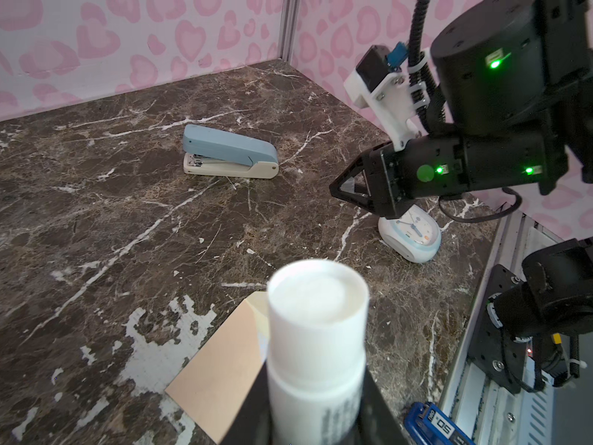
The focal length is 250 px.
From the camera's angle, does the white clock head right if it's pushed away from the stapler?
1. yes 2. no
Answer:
1
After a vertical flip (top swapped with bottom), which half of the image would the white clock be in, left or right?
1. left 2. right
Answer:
2
